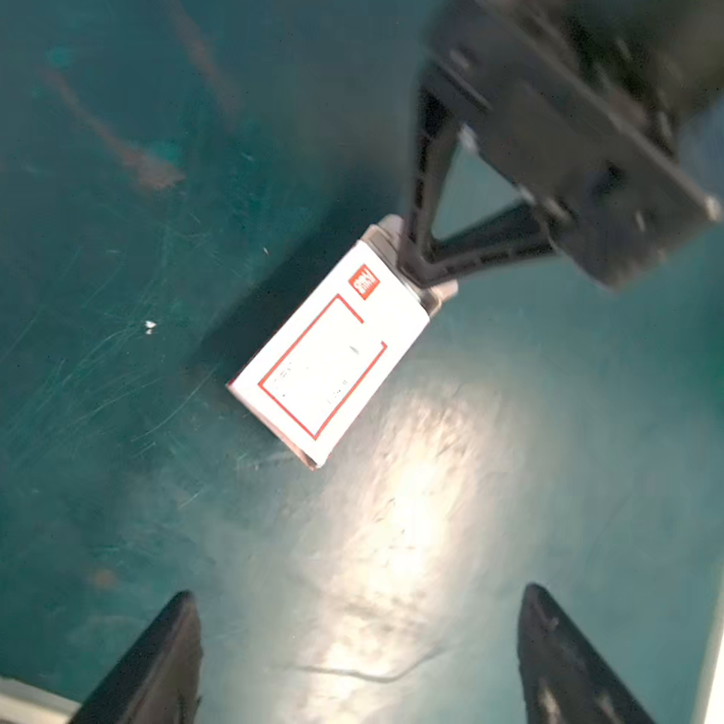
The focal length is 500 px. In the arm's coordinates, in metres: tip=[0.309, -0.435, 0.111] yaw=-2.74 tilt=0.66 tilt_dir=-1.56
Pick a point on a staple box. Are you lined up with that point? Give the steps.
Staple box: at (325, 354)
Going straight down, the gripper lands at: (275, 504)
Gap right in the image ≈ 0.013 m
Gap up in the image ≈ 0.050 m
Image right, in the arm's axes = (cos(yaw), sin(yaw)) = (cos(-2.74), sin(-2.74)) = (-0.920, -0.391)
Image up, in the arm's axes = (-sin(yaw), cos(yaw)) = (0.391, -0.920)
Move = gap right * image right + gap up * image up = 0.013 * (-0.920, -0.391) + 0.050 * (0.391, -0.920) = (0.008, -0.051) m
New position = tip + move = (0.309, -0.435) + (0.008, -0.051) = (0.317, -0.486) m
Length of the move = sqrt(0.008^2 + (-0.051)^2) = 0.052 m
Lined up (within 0.02 m)? 0.052 >= 0.02, so no
